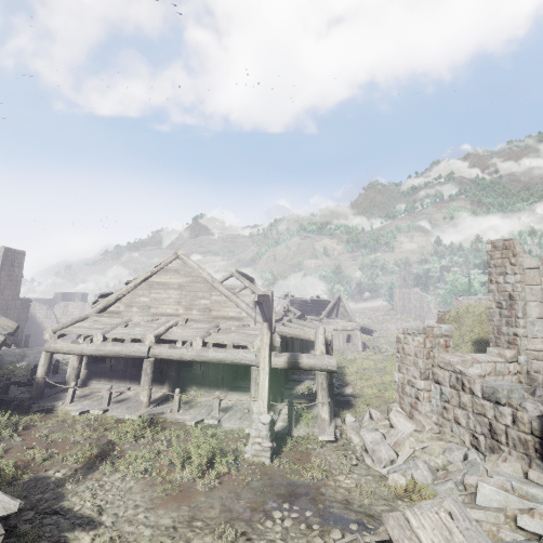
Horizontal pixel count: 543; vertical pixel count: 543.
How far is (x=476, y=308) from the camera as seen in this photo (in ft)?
70.0

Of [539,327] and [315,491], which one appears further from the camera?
[539,327]

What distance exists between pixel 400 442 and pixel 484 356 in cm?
531

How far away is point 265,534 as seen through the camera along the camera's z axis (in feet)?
23.5

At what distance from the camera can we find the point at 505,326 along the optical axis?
1351 cm

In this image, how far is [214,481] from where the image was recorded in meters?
9.04

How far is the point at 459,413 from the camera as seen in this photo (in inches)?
405

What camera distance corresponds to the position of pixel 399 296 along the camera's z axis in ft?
252

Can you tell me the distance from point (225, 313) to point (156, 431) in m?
5.43

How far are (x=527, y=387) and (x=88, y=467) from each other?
1421 centimetres

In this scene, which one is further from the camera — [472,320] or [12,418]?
[472,320]

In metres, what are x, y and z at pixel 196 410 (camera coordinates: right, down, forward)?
(-2.84, 5.23, 13.42)

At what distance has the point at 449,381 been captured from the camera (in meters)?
10.7

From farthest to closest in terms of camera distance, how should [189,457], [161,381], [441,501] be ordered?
[161,381]
[189,457]
[441,501]

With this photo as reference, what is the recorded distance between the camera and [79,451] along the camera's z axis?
10418 millimetres

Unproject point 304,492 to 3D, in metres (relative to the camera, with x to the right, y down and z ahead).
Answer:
(0.80, 5.33, 8.69)

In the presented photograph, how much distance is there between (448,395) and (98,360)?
15429mm

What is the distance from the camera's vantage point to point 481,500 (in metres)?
7.60

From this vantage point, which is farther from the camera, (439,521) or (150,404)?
(150,404)

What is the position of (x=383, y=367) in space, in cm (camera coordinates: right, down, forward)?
(681, 581, 2141)

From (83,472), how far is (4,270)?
1083 inches

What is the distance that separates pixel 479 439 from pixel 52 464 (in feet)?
37.8

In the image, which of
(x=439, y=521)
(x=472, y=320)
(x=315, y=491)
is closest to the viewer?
(x=439, y=521)
